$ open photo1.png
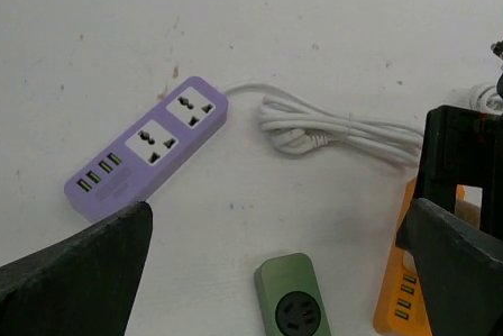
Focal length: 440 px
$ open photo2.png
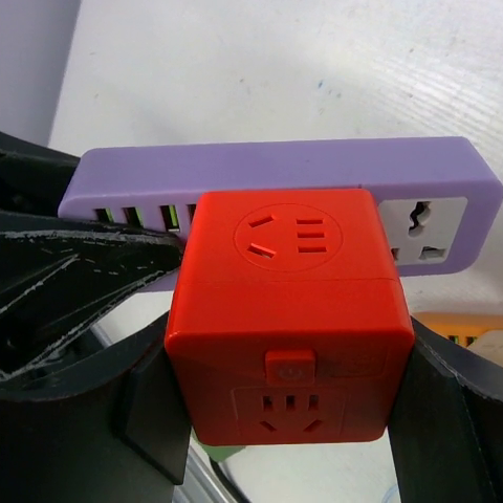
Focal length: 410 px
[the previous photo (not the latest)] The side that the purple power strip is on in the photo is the left.
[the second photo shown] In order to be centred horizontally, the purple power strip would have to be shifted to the right.
